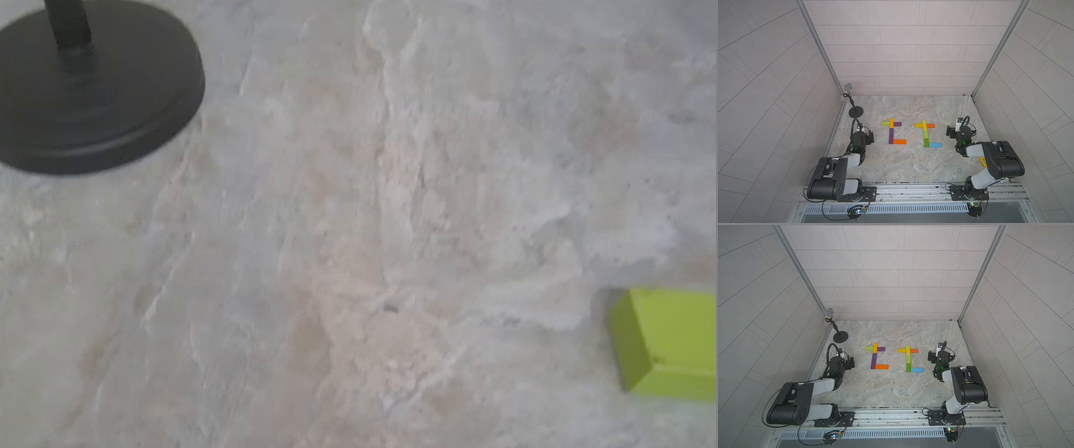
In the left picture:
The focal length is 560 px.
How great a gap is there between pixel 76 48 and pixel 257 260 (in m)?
0.137

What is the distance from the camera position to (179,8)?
0.308 m

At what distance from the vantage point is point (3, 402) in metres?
0.152

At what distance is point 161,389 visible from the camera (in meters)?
0.162

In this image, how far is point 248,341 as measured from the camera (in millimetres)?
178

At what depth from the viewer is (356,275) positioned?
20.1cm

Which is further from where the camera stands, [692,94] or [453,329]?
[692,94]

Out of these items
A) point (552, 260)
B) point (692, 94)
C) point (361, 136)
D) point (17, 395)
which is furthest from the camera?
point (692, 94)

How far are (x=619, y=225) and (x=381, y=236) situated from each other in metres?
0.085

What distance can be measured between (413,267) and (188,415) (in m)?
0.092

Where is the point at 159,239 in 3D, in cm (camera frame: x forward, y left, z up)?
(20.3, 7.5, -0.5)

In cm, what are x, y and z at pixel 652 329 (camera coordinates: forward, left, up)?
(18.4, -8.3, -3.1)

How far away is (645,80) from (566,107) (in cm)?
4.0

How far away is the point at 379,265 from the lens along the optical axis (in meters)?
0.205

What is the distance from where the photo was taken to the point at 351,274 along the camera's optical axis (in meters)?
0.201

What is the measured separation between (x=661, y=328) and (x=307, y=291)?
10.4cm

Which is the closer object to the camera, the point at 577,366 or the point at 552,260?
the point at 577,366

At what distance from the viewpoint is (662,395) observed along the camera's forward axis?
18.4 cm

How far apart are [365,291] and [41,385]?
0.112 metres

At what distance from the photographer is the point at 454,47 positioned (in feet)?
0.973

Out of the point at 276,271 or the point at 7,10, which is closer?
the point at 276,271

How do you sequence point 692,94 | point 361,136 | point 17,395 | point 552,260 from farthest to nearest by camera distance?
point 692,94, point 361,136, point 552,260, point 17,395

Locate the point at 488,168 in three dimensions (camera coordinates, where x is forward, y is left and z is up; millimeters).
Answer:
(243, -48, 17)
